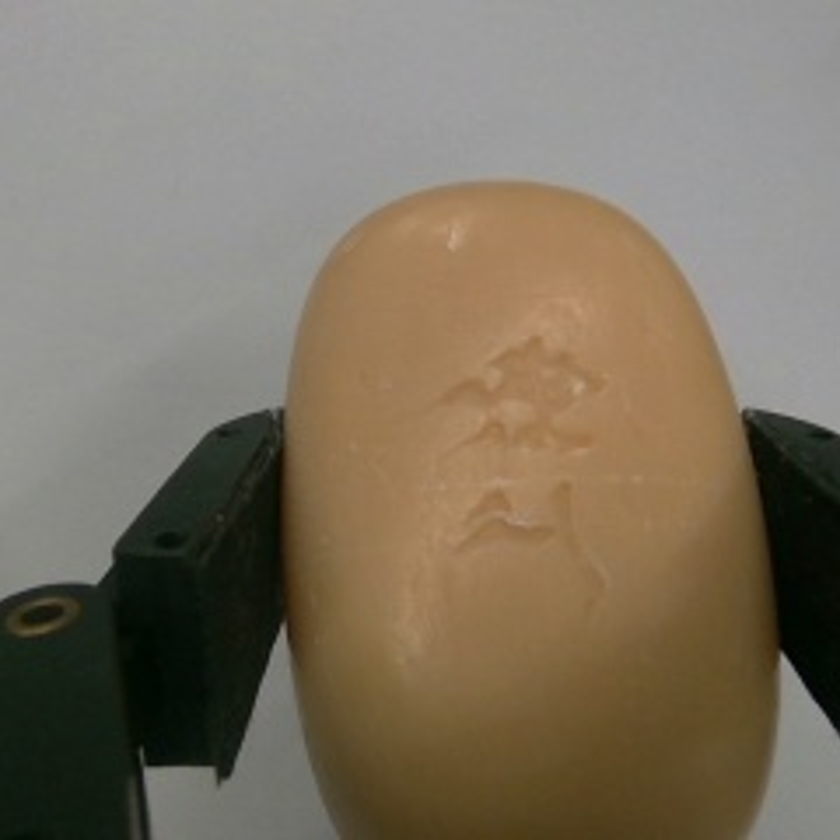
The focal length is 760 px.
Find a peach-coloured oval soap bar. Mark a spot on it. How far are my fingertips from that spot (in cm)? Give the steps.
Where the fingertips would meet: at (499, 470), depth ≈ 11.4 cm
Peach-coloured oval soap bar: at (530, 565), depth ≈ 7.4 cm
Ahead = object depth - fingertip depth = 7.4 - 11.4 = -4.0 cm
Right of the fingertips ≈ 0.0 cm
Down from the fingertips ≈ 0.7 cm
Straight-line distance = sqrt(ahead^2 + right^2 + down^2) = sqrt((-4.0)^2 + 0.0^2 + 0.7^2) = 4.1 cm
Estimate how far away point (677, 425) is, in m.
0.08
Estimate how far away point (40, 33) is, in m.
0.25
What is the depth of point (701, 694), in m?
0.07
